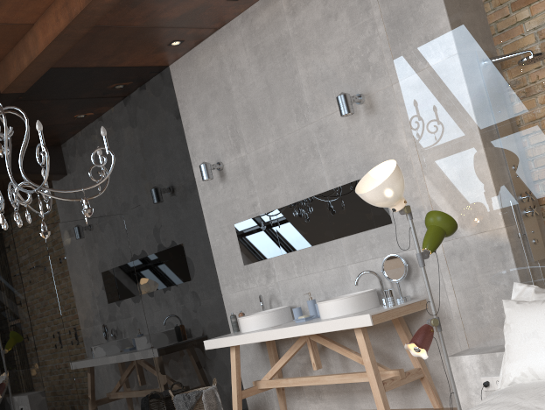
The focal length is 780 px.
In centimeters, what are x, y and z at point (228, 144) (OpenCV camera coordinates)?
(-39, -53, 689)

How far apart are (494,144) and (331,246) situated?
218 cm

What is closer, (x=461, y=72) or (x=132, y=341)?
(x=461, y=72)

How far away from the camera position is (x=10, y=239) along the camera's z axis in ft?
20.2

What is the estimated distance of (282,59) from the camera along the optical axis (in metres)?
6.21

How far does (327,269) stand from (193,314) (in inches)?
61.2

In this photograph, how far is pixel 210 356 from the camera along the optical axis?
23.1 ft

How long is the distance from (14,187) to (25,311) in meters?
1.38

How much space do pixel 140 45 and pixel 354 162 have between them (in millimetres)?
2284

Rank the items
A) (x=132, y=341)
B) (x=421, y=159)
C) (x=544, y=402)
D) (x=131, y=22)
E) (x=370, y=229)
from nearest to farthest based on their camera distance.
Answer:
(x=544, y=402), (x=421, y=159), (x=370, y=229), (x=131, y=22), (x=132, y=341)

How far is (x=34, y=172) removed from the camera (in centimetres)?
640

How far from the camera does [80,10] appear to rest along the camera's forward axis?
5.14 meters

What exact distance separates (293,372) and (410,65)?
3.15 m

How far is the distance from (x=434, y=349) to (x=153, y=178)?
3058mm

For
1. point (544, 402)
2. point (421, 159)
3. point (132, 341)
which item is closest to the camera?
point (544, 402)

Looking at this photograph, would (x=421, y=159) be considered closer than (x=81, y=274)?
Yes

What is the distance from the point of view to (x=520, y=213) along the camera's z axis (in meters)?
4.00

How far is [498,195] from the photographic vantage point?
409cm

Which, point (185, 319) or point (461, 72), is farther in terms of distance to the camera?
point (185, 319)

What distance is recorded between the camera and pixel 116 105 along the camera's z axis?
23.0 feet

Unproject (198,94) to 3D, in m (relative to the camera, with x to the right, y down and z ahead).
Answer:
(-0.69, -1.02, 7.16)

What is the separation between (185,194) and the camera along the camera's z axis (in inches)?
286

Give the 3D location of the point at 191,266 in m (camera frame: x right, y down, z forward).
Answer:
(-0.75, 0.57, 7.12)
